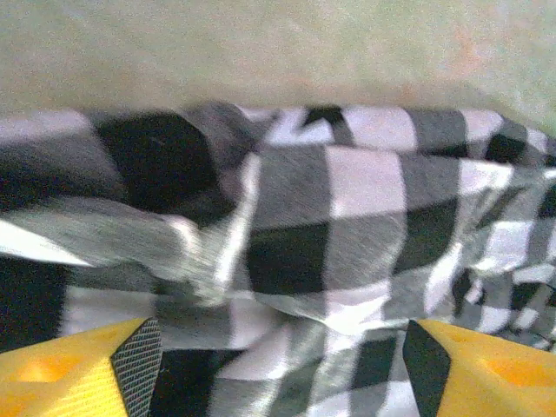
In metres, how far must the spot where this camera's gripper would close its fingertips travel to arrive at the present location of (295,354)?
0.096

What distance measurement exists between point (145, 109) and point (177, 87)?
0.016 meters

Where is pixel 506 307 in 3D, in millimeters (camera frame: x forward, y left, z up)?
(303, -205, -89)

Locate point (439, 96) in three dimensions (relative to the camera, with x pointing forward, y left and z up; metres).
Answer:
(0.206, -0.098, 0.068)

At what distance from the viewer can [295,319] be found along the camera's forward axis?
17.7 centimetres

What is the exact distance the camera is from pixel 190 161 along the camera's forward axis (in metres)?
0.135

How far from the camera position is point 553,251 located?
11.25 inches

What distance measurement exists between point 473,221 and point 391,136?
84 millimetres

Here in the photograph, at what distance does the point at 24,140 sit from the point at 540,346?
46.0 centimetres

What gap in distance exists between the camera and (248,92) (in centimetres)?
15.3

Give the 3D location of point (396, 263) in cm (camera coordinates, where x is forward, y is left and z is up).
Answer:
(17.9, -6.2, -2.9)

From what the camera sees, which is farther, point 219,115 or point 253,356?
point 253,356

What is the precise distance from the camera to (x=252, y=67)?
15.0 cm

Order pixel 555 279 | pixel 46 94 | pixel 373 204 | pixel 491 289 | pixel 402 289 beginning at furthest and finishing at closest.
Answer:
1. pixel 555 279
2. pixel 491 289
3. pixel 402 289
4. pixel 373 204
5. pixel 46 94

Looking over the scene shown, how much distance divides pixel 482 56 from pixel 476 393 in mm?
220

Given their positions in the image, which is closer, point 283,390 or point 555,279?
point 283,390

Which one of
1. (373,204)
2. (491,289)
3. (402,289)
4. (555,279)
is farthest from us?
(555,279)

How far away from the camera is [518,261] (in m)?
0.270

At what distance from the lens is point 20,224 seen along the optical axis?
0.101m

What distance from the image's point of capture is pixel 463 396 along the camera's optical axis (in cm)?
6.5

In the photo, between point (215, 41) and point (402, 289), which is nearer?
point (215, 41)

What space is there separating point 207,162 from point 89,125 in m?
0.043

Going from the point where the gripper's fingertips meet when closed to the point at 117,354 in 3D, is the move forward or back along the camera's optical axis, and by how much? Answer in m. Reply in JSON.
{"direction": "back", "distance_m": 0.024}

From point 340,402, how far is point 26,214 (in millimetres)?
208

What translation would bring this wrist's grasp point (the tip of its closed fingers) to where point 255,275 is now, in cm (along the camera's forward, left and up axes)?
(6.5, 1.1, -0.2)

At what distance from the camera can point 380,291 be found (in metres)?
0.181

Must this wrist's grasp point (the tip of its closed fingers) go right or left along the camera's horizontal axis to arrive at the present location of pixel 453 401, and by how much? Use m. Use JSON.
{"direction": "right", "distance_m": 0.035}
